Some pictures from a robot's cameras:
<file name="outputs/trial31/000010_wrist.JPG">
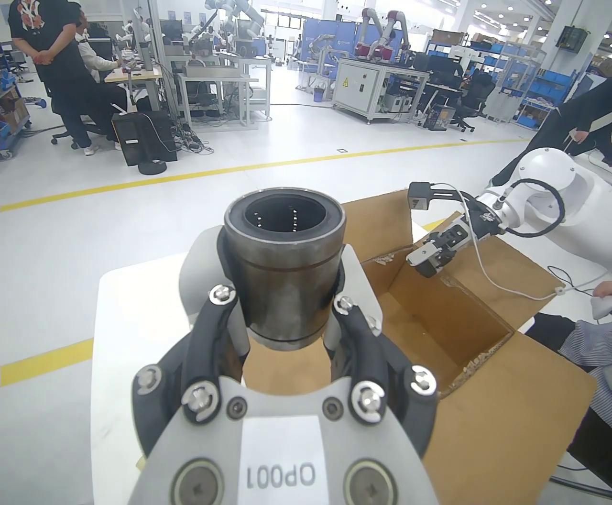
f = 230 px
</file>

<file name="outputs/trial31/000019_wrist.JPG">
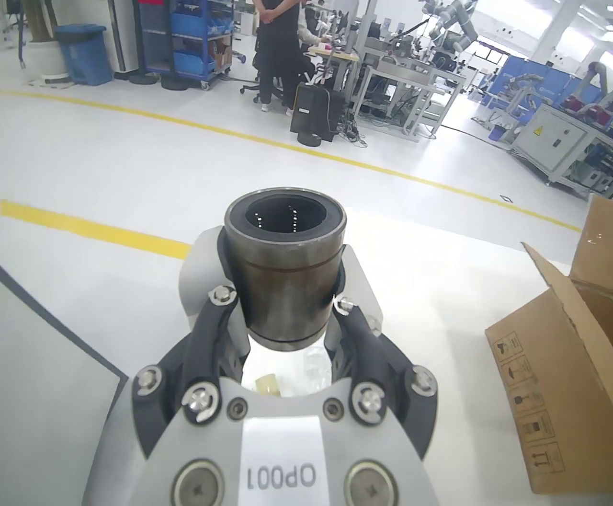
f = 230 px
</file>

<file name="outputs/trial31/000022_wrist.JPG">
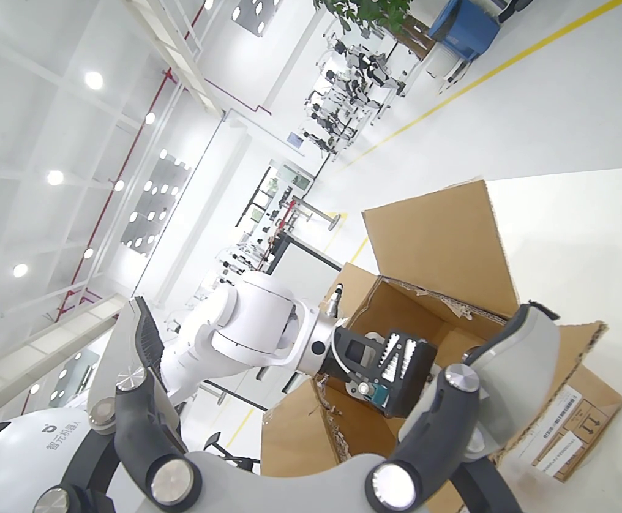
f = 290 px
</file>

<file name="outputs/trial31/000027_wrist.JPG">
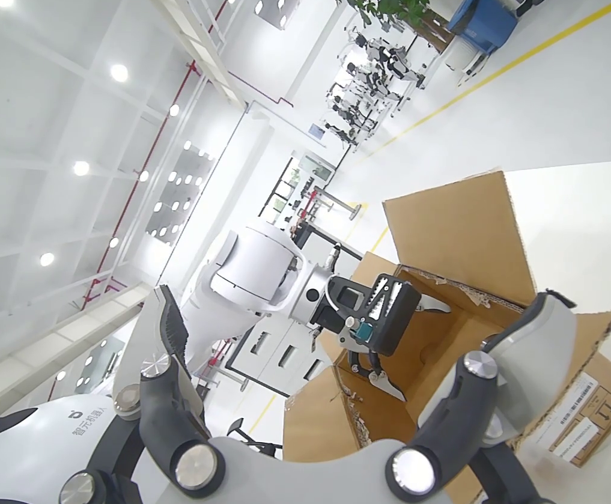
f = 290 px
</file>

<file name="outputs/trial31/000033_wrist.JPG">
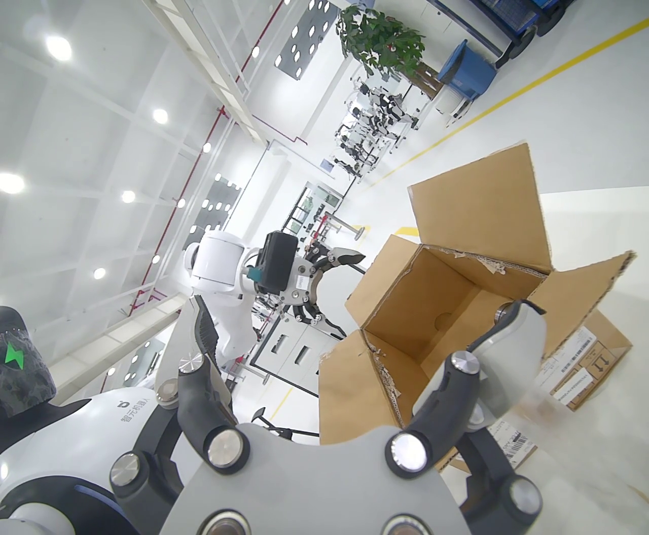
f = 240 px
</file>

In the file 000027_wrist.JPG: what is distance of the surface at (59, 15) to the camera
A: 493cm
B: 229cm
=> B: 229cm
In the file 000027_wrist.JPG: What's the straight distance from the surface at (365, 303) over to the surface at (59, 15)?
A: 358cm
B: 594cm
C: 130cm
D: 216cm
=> A: 358cm
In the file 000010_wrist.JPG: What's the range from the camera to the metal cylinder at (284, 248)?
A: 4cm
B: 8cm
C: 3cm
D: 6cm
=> B: 8cm
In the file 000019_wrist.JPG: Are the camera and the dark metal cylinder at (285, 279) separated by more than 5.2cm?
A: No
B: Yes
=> B: Yes
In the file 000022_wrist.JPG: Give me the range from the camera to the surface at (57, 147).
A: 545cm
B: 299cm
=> B: 299cm
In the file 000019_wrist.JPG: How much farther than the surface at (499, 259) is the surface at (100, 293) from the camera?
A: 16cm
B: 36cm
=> B: 36cm
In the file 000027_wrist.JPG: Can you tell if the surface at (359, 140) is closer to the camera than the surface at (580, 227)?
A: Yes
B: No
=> B: No
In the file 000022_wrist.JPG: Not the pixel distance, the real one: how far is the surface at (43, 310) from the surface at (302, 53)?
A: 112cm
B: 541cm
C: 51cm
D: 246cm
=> B: 541cm
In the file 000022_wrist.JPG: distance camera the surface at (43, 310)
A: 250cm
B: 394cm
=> B: 394cm
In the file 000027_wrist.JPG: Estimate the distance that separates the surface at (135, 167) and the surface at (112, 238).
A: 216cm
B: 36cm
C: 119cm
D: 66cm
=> C: 119cm
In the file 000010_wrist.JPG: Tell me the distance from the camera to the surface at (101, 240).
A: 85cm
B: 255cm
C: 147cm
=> C: 147cm
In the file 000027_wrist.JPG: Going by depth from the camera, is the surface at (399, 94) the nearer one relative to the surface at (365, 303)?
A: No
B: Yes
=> A: No
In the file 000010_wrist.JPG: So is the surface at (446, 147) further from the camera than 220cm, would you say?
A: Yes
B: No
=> A: Yes
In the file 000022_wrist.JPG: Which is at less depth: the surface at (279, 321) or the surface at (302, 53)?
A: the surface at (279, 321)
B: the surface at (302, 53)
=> A: the surface at (279, 321)
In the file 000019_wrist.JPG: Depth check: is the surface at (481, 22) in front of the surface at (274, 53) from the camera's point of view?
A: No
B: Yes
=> A: No
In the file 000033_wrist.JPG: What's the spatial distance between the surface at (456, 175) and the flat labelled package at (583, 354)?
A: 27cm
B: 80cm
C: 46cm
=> A: 27cm
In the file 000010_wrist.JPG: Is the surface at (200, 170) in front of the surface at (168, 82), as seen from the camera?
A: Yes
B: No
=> A: Yes
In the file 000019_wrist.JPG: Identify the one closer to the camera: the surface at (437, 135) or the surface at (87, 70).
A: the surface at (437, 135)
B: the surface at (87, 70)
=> B: the surface at (87, 70)
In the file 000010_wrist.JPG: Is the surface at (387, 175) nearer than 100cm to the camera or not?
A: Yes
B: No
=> B: No
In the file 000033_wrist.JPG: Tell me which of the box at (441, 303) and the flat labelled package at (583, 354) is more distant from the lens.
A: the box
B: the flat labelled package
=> A: the box
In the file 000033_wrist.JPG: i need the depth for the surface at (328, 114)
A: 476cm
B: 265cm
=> A: 476cm
